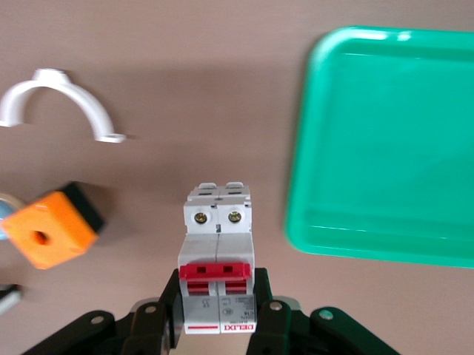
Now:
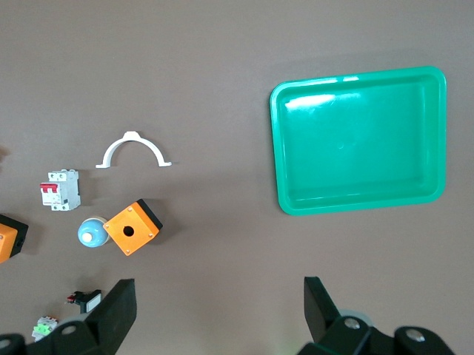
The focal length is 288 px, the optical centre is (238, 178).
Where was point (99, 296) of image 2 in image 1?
[14, 293]
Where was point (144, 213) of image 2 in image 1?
[72, 211]
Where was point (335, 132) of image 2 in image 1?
[410, 135]
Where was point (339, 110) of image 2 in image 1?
[431, 98]
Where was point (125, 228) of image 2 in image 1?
[36, 233]
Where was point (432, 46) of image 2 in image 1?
out of view
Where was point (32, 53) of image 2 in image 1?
out of view
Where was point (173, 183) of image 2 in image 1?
[125, 166]
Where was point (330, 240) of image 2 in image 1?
[348, 284]
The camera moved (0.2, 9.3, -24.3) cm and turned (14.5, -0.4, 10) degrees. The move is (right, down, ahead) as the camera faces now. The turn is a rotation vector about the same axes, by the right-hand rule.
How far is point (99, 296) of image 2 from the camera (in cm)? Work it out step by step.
Same point in image 1: (14, 293)
Lens distortion: small
With the camera's turn undone = (14, 293) rotated by (-14.5, 0.4, -10) degrees = (13, 435)
Shift in y = 435 - 296 = 139 px
Pixels from centre = 435 - 178 = 257 px
Depth = (focal length × move down - pixels from centre × move ahead) / shift = (288 × 9.3 - 257 × (-24.3)) / 139 = (2678.4 - (-6245.1)) / 139 = 8923.5 / 139 = 64.2 cm
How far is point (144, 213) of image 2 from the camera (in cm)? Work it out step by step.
Same point in image 1: (72, 211)
Lens distortion: small
With the camera's turn undone = (72, 211) rotated by (-14.5, 0.4, -10) degrees = (77, 319)
Shift in y = 319 - 213 = 106 px
Pixels from centre = 319 - 178 = 141 px
Depth = (focal length × move down - pixels from centre × move ahead) / shift = (288 × 9.3 - 141 × (-24.3)) / 106 = (2678.4 - (-3426.3)) / 106 = 6104.7 / 106 = 57.6 cm
